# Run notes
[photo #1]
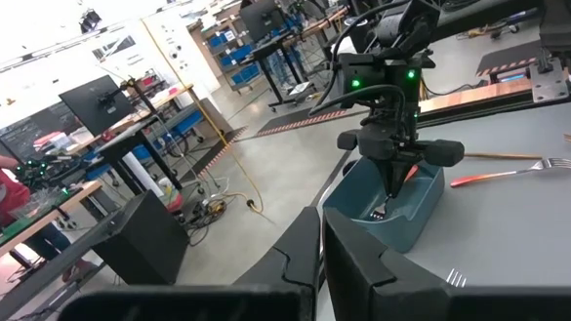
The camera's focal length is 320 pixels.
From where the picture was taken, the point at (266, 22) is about 13.6 ft away.
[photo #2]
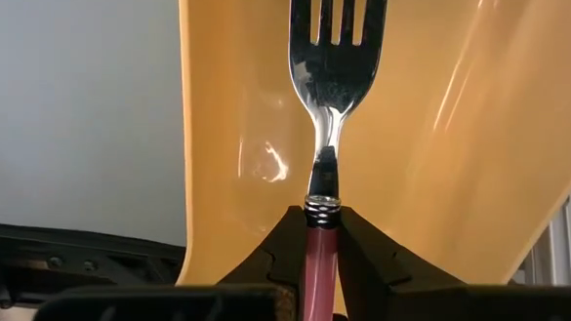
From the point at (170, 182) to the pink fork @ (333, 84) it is 0.4 ft.
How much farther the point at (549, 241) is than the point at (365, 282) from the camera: 0.4 ft.
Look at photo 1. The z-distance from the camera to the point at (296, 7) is 15.3 ft.
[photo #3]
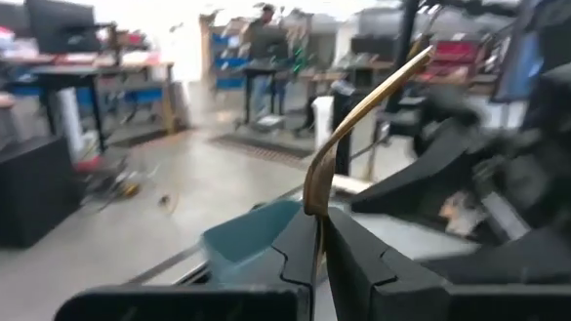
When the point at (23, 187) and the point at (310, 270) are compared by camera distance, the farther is the point at (23, 187).
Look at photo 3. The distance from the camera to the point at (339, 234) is 0.3 ft.
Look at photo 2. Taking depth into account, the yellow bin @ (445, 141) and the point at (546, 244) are 0.3 ft apart.
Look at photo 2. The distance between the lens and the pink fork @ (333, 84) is 0.3 ft.
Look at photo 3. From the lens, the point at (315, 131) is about 13.4 ft away.
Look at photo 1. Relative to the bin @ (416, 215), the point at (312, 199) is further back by 6.2 ft.
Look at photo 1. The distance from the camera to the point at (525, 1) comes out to 2.5 ft.
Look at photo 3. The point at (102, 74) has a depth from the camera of 9.4 ft.
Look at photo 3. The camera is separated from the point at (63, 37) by 8.4 ft.
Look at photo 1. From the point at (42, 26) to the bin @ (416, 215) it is 18.4 ft.
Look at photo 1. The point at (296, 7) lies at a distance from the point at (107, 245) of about 13.3 ft.
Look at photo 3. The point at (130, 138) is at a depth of 13.0 ft.
